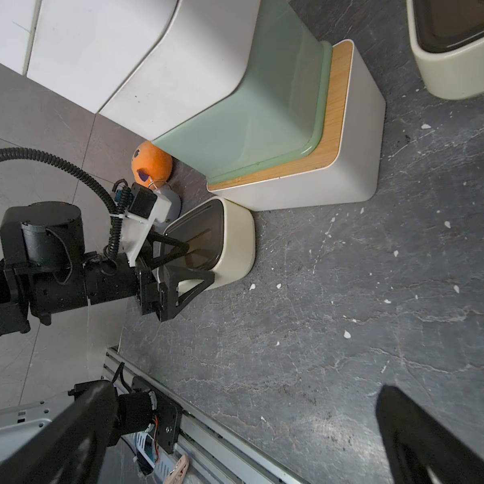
Q: Alignment to the recessed brown slotted lid @ (453, 22), two components please: lateral and vertical.
A: 16.8 cm to the right and 14.0 cm up to line up with the recessed brown slotted lid @ (453, 22).
Q: how far ahead of the gripper tips is the recessed brown slotted lid @ (453, 22) along its axis
A: Roughly 21.8 cm ahead of the tips.
